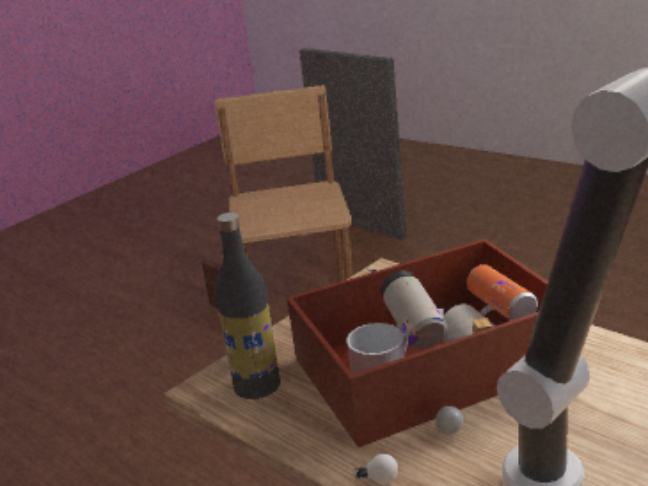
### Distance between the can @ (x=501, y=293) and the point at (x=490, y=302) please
0.03 m

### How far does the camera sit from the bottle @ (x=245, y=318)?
1.22 m

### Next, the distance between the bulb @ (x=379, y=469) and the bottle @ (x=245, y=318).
0.31 m

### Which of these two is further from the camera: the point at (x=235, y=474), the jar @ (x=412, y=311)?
the point at (x=235, y=474)

